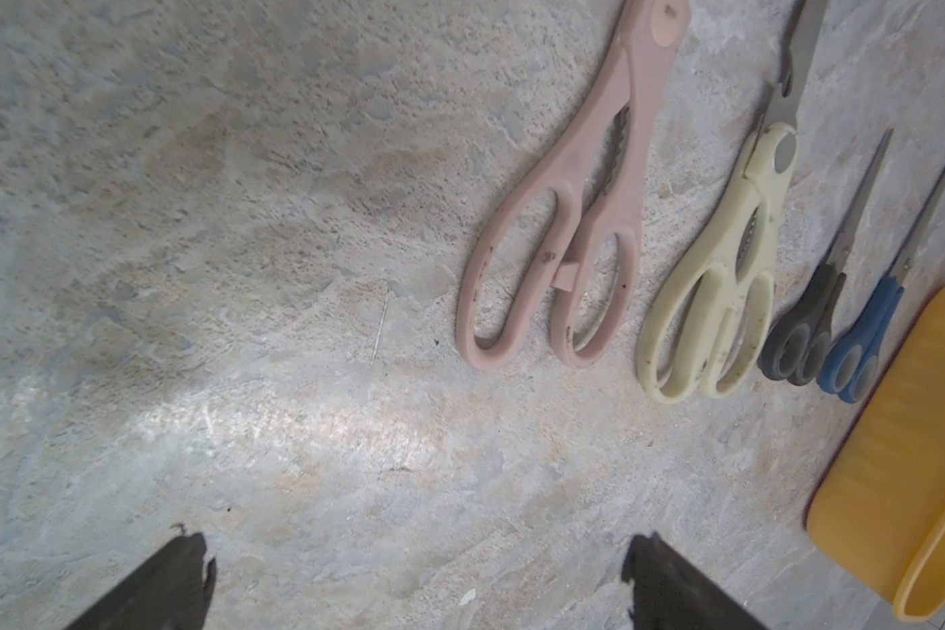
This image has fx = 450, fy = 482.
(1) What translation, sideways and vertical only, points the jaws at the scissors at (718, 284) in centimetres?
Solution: Right 13.1 cm, up 0.3 cm.
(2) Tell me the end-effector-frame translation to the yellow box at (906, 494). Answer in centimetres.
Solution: Right 32.1 cm, down 15.4 cm, forward 14.8 cm.
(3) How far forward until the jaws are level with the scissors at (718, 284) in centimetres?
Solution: Approx. 11.7 cm.
